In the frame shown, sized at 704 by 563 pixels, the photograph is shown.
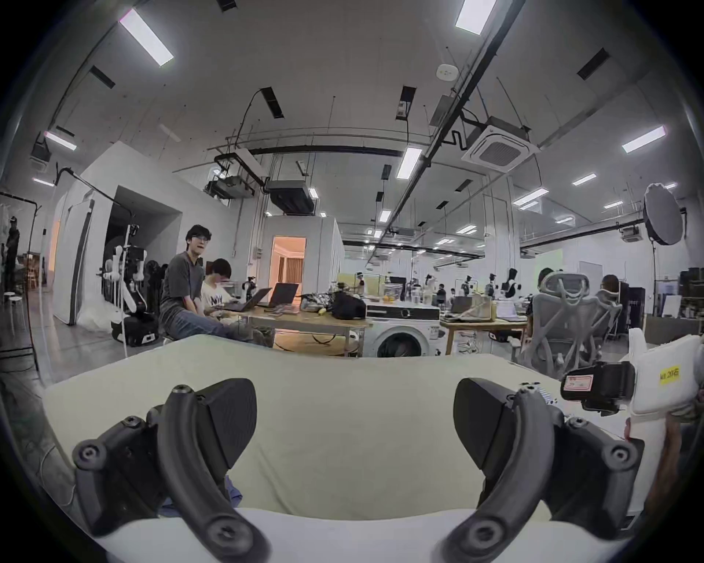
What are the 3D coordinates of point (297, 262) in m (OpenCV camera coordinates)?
(-1.781, -0.658, 6.654)

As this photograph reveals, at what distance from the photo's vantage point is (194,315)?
1.282 m

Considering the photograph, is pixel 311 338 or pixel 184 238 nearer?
pixel 311 338

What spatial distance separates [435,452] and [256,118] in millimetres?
6883

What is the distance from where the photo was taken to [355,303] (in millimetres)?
1487

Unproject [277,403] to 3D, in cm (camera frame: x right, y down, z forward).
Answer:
(-24.5, 39.3, 57.8)

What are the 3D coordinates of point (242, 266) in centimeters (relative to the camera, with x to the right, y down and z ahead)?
(-326.1, -47.9, 567.1)

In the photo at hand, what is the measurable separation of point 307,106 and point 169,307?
5375 millimetres

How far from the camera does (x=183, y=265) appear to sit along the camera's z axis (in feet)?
4.286

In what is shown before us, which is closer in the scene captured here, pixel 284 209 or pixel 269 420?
pixel 269 420

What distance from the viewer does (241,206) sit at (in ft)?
18.576

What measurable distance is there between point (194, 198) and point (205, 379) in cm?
533.0

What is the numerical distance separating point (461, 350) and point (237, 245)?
20.797ft

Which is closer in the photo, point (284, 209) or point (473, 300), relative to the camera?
point (473, 300)

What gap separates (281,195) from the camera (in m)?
5.186

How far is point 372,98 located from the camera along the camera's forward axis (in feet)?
11.913

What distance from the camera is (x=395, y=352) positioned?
1.560 m

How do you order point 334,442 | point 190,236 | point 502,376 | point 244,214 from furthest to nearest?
point 244,214
point 190,236
point 502,376
point 334,442

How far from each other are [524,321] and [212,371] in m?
2.379

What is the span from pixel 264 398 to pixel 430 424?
1.758 feet

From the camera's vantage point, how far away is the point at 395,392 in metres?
0.743

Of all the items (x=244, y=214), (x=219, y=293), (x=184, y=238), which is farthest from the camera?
(x=244, y=214)

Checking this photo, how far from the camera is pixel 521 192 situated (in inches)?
235.20
